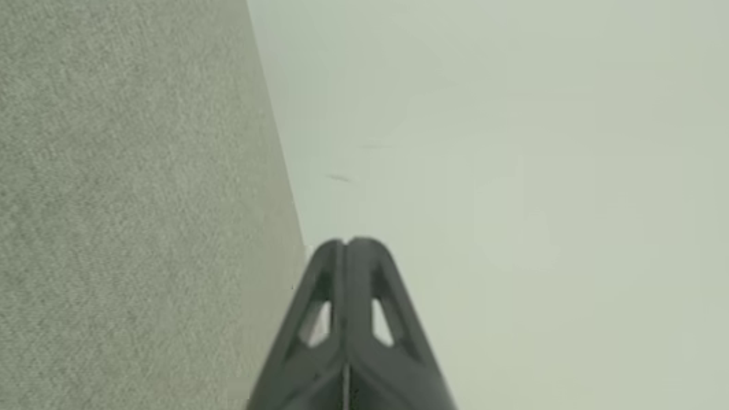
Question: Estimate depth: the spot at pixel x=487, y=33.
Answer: 19.8 inches

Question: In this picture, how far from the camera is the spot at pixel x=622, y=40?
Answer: 19.6 inches

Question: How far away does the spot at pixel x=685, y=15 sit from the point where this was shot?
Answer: 19.2 inches

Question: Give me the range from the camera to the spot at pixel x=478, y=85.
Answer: 20.5 inches

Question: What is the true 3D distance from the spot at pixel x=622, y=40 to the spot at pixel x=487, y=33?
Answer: 3.9 inches

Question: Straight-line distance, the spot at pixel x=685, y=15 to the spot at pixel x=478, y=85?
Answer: 6.0 inches

